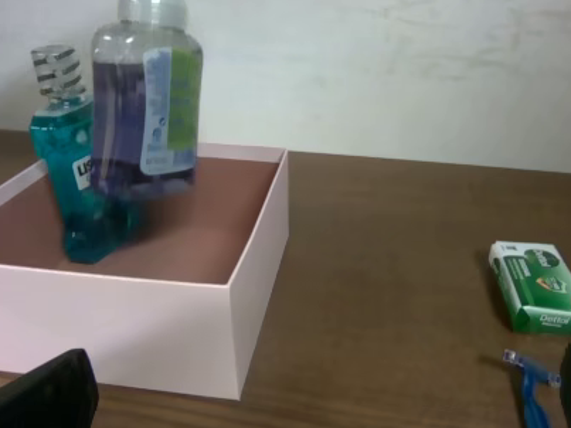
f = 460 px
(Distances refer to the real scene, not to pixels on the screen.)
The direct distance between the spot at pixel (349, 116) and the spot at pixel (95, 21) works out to 35.0 centimeters.
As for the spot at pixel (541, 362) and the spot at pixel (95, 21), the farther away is the spot at pixel (95, 21).
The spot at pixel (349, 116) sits 60.0 centimeters from the camera.
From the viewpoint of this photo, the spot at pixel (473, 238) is 44.6 centimeters away.
